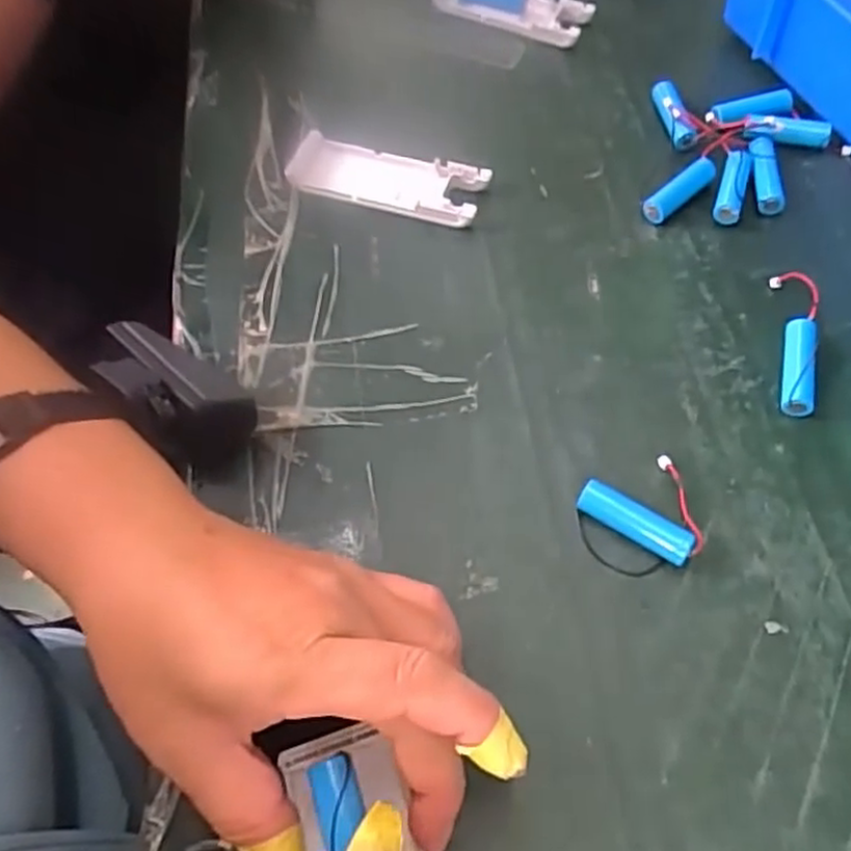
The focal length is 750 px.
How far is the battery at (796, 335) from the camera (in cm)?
35.8
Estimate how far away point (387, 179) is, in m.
0.406
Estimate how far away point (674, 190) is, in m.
0.408
